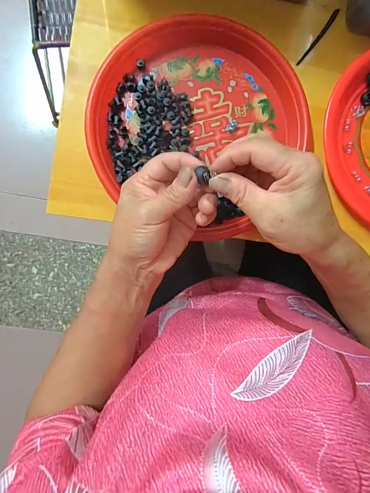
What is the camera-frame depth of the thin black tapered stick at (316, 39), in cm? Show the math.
Opposite edges: (339, 8), (298, 66)
Real span across the view ≈ 8.7 cm
Apparent span = √((339 - 298)² + (66 - 8)²) = 71 px
Focal length ≈ 300 px
Depth = focal length × real span / apparent span = 300 × 8.7 / 71 = 36.8 cm
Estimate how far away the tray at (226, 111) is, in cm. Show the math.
Opposite edges: (85, 129), (312, 130)
Real span across the view ≈ 25.3 cm
Apparent span = √((312 - 85)² + (130 - 129)²) = 227 px
Depth = focal length × real span / apparent span = 300 × 25.3 / 227 = 33.4 cm
